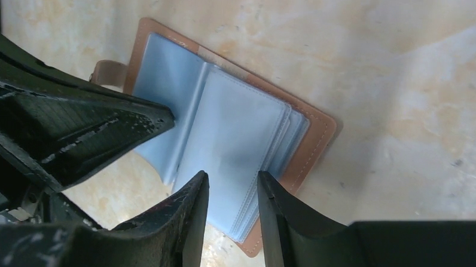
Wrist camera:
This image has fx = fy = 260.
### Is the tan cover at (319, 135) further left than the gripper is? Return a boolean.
False

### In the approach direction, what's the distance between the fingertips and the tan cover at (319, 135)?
Around 1.2 cm forward.

